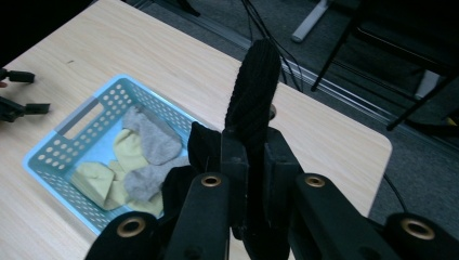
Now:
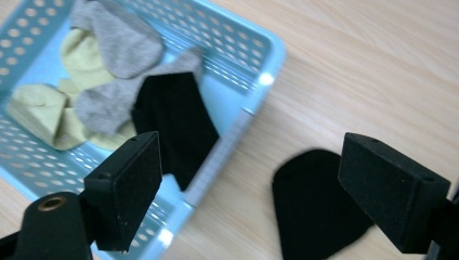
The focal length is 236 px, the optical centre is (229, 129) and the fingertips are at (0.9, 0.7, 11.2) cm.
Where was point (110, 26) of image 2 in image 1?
[150, 130]
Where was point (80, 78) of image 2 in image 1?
[124, 161]
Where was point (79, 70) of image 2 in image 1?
[124, 155]
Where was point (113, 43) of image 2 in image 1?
[150, 141]
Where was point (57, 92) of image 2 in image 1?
[108, 169]
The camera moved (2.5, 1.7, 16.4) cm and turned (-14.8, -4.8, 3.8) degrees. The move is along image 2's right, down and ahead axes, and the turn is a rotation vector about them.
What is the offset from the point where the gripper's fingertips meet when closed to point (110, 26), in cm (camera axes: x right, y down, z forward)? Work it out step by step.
Same point in image 1: (150, 130)
Lens distortion: small
Without the rotation = (150, 130) rotated by (14.8, 4.8, -3.8) degrees = (168, 73)
Parallax in x = 168 - 110 = 58 px
Pixels from centre = 168 - 229 = -61 px
Depth = (focal length × move right - pixels from centre × move ahead) / parallax = (236 × 2.5 - (-61) × 16.4) / 58 = (590 - (-1000.4)) / 58 = 1590.4 / 58 = 27.4 cm
Right of the camera = (x - centre x) × depth / focal length = (110 - 229) × 27.4 / 236 = -13.8 cm
Down from the camera = (y - centre y) × depth / focal length = (26 - 129) × 27.4 / 236 = -12.0 cm
Offset = (right, down, depth) - fingertips = (-13.8, -12.0, 27.4) - (0.9, 0.7, 11.2) = (-14.7, -12.7, 16.2) cm
Between the fingers? no
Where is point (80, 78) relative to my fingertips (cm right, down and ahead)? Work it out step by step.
Same point in image 1: (124, 161)
Lens distortion: small
Without the rotation = (124, 161) rotated by (14.8, 4.8, -3.8) degrees = (148, 106)
Parallax in x = 148 - 80 = 68 px
Pixels from centre = 148 - 229 = -81 px
Depth = (focal length × move right - pixels from centre × move ahead) / parallax = (236 × 2.5 - (-81) × 16.4) / 68 = (590 - (-1328.4)) / 68 = 1918.4 / 68 = 28.2 cm
Right of the camera = (x - centre x) × depth / focal length = (80 - 229) × 28.2 / 236 = -17.8 cm
Down from the camera = (y - centre y) × depth / focal length = (78 - 129) × 28.2 / 236 = -6.1 cm
Offset = (right, down, depth) - fingertips = (-17.8, -6.1, 28.2) - (0.9, 0.7, 11.2) = (-18.7, -6.8, 17.0) cm
Between the fingers? no
